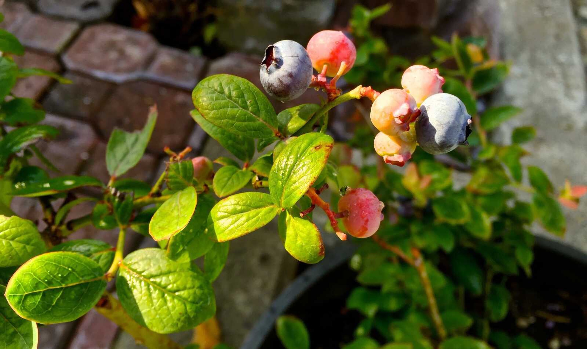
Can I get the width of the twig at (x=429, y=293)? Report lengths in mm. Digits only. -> 3
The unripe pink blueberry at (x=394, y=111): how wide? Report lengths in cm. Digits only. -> 1.0
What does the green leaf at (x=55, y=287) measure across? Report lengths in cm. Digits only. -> 1.7
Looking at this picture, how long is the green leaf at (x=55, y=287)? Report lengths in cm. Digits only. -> 2.4
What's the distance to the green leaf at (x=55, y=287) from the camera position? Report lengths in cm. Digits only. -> 15.9
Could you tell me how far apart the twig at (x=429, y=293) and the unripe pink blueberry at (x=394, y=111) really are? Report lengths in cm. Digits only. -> 17.9
